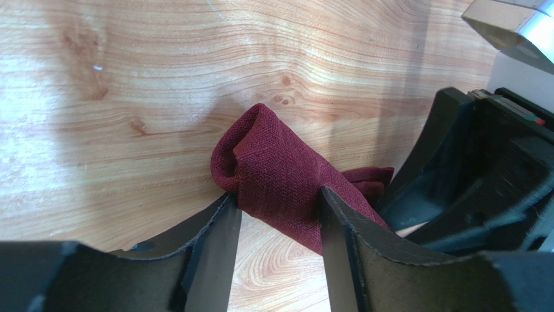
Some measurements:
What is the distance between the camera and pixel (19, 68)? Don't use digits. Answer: ninety-six millimetres
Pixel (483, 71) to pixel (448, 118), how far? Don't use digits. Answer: one hundred seventy millimetres
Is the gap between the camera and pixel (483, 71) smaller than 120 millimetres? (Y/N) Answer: N
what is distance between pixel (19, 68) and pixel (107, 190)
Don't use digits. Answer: fifty-three millimetres
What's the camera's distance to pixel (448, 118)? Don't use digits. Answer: one hundred sixty-two millimetres
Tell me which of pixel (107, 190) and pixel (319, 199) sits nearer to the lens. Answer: pixel (107, 190)
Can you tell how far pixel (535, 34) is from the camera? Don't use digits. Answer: one hundred ten millimetres
